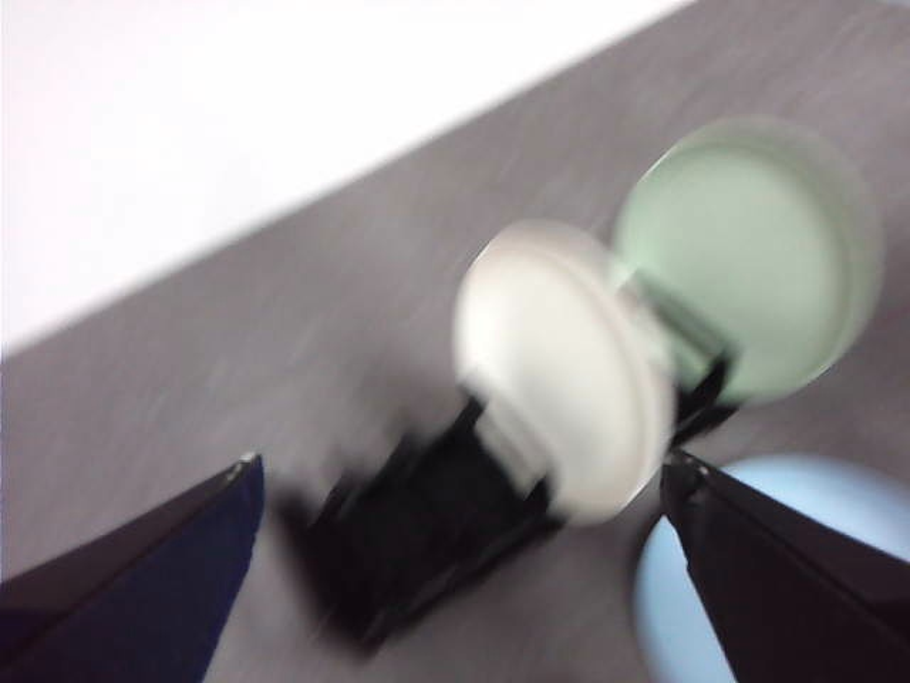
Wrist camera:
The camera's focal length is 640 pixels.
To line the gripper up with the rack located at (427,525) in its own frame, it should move 2.8 centimetres to the left and 21.9 centimetres down.
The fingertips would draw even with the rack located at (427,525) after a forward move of 28.0 centimetres.
